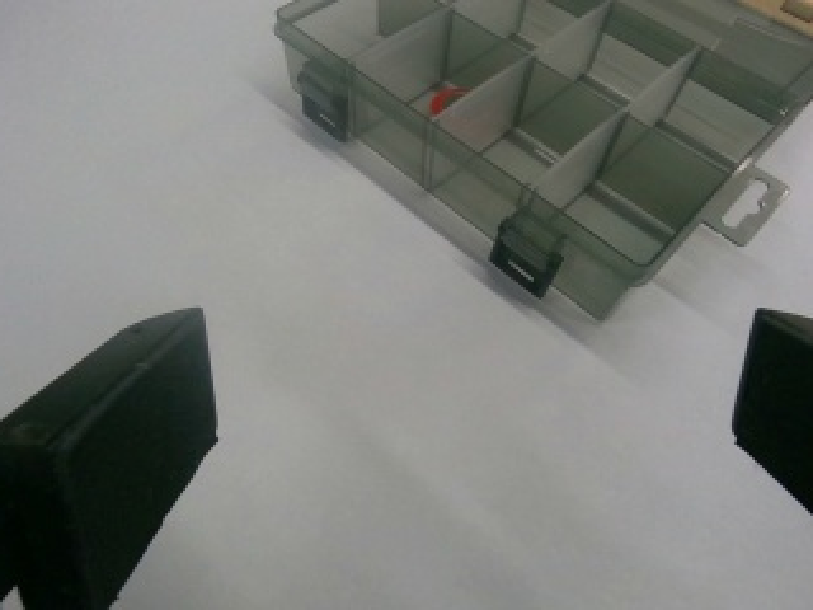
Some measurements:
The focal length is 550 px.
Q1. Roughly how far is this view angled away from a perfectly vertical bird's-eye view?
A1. ~31 deg

